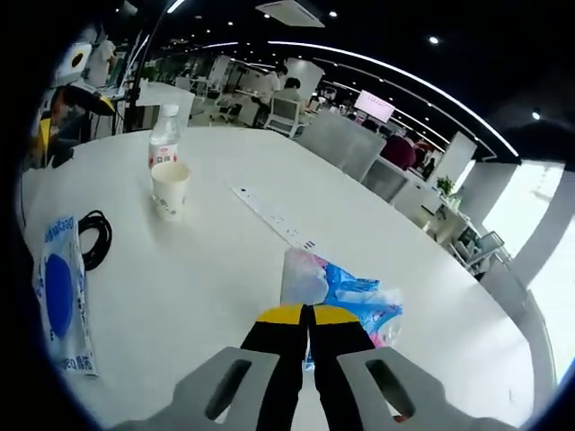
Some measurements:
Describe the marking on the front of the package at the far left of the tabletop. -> It has a large solid blue oval on it.
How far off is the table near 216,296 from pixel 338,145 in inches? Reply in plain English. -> 38.4 in or so.
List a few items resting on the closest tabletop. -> Bottle, cup, black cable, plastic packages, white strip
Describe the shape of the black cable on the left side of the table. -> The black cable is coiled into a rounded loop.
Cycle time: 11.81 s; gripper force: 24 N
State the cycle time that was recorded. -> The recorded cycle time is 11.81 s.
